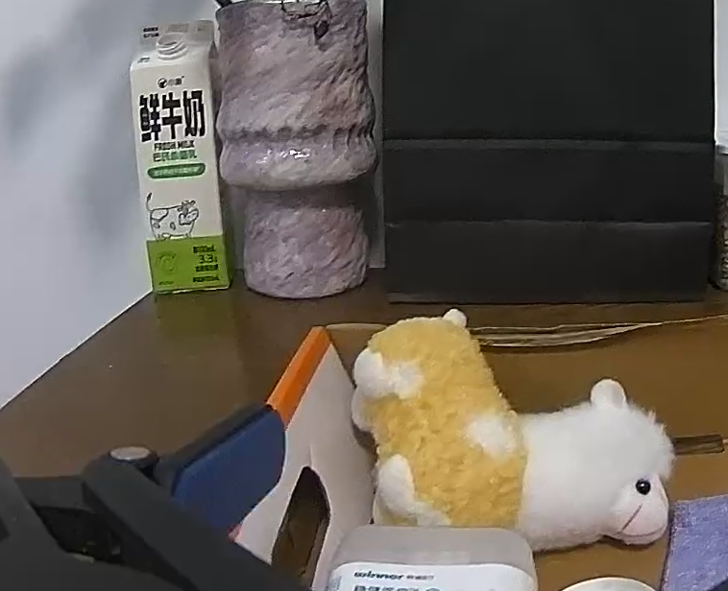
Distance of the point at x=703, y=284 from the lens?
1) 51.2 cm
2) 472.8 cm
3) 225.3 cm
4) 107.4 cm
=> 1)
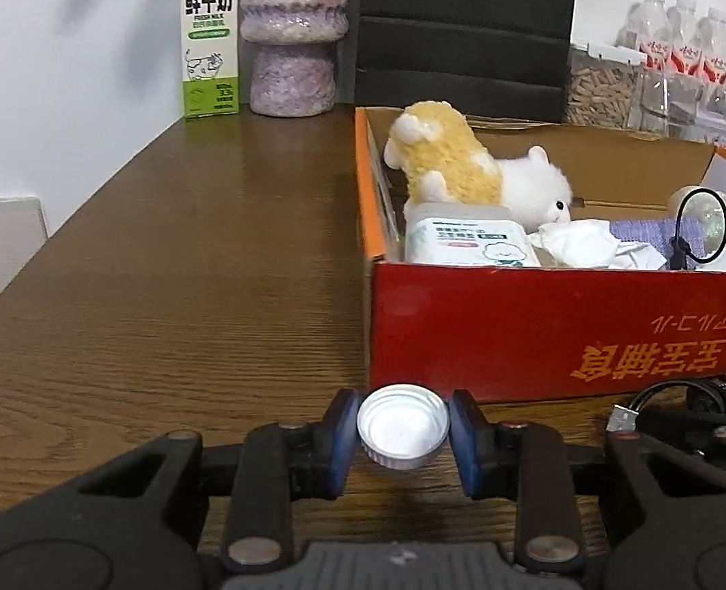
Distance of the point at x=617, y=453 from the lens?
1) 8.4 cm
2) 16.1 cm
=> 1)
